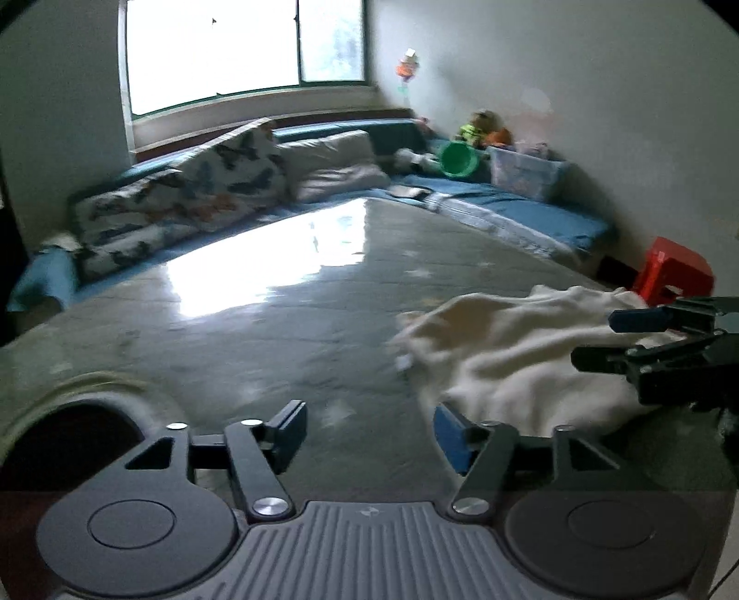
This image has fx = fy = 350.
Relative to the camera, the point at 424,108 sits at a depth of 2.246 m.
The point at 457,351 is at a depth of 0.257 m.
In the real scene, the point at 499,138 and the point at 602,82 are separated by 0.784 m, point to point.
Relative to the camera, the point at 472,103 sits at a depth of 1.899 m.
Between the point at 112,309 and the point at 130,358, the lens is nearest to the point at 130,358.
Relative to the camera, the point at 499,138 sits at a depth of 1.805 m.
